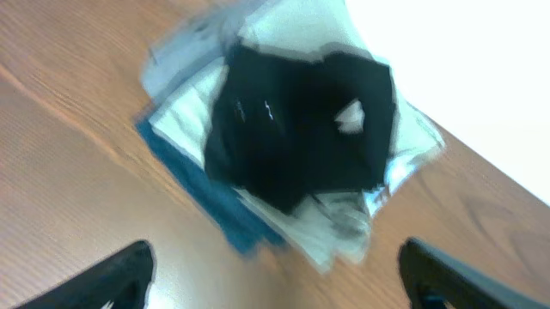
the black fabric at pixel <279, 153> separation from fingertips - 205mm
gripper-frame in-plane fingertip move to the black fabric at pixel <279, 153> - right 3mm; down 57mm
